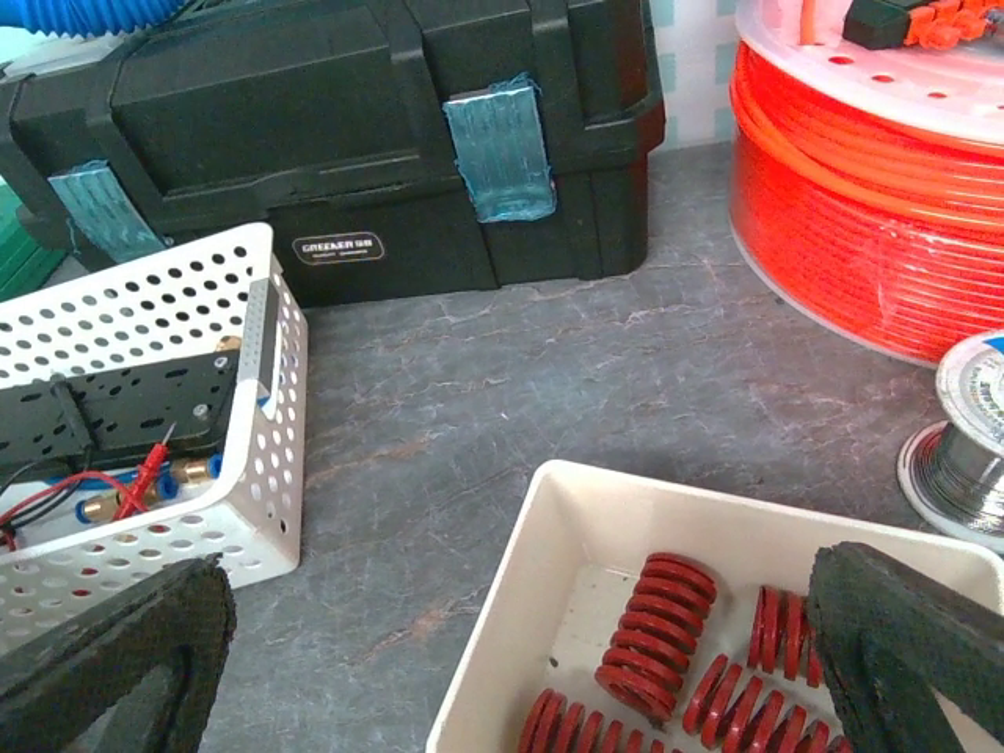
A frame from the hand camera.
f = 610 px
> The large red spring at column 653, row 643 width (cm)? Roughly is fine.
3 centimeters.
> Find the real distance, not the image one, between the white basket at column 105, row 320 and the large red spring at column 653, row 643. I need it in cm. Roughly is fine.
39 centimeters.
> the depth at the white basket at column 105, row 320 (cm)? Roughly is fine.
40 centimeters.
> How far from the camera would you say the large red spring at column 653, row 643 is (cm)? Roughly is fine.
21 centimeters.
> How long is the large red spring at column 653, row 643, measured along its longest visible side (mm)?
56 millimeters.
